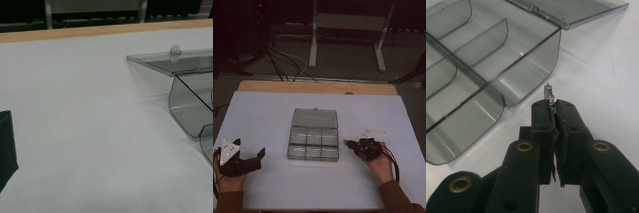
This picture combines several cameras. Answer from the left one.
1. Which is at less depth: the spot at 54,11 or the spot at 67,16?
spot at 54,11
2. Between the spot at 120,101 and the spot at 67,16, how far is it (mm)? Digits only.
1973
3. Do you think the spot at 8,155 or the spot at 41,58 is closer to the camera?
spot at 8,155
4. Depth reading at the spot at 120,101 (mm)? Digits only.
269
